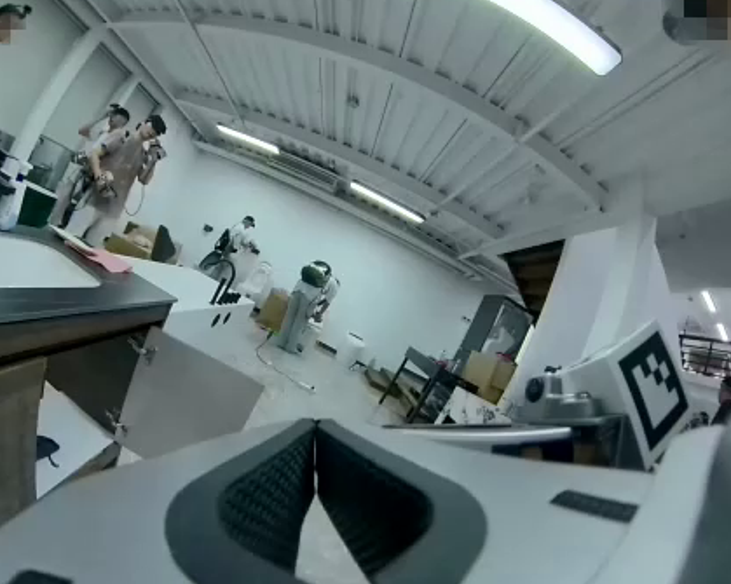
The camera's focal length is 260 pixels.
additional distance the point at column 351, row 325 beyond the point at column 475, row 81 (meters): 3.01
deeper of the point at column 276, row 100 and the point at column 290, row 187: point at column 290, row 187
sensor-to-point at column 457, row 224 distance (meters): 4.04
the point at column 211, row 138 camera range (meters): 4.04
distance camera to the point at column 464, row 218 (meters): 3.53
